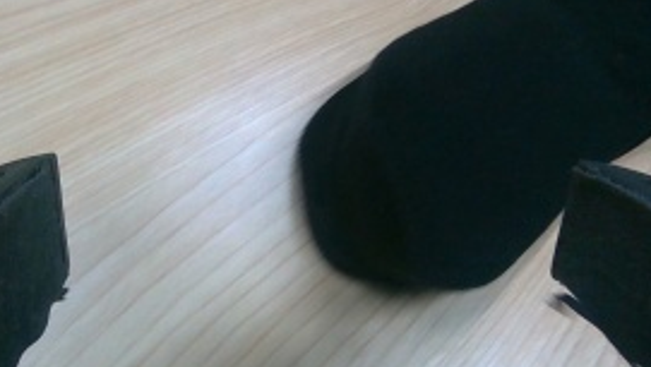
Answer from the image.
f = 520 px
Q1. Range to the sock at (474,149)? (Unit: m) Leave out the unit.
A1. 0.190

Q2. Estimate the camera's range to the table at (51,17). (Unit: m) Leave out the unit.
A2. 0.177

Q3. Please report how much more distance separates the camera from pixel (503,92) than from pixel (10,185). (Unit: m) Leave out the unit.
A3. 0.135

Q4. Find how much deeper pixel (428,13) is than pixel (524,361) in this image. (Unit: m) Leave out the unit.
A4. 0.075

